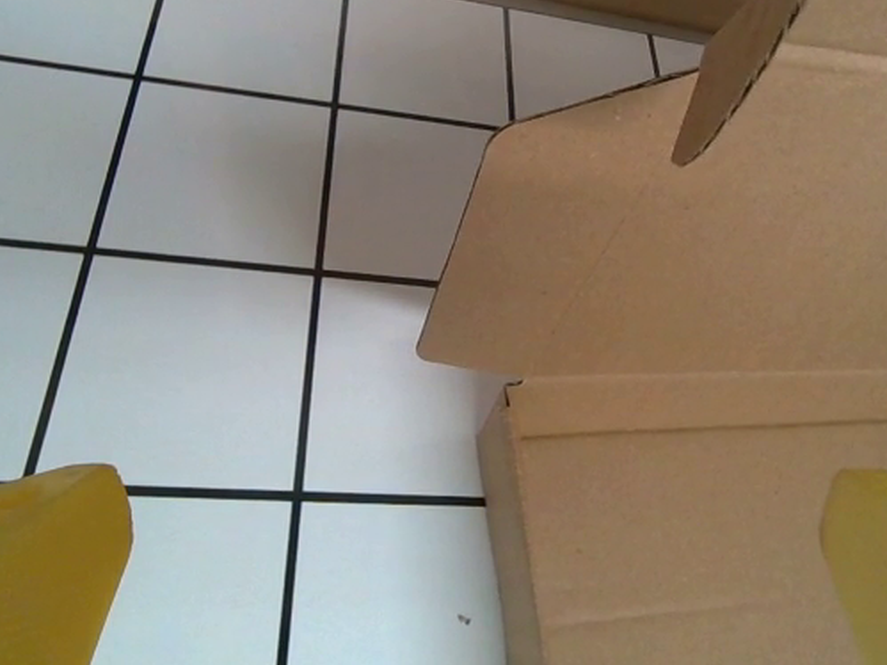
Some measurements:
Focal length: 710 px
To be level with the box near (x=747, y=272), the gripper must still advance 13.2 centimetres.
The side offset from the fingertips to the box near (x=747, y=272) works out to 8.9 centimetres right.
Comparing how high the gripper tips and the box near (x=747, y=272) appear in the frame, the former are lower.
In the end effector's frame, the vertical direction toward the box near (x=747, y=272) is down.
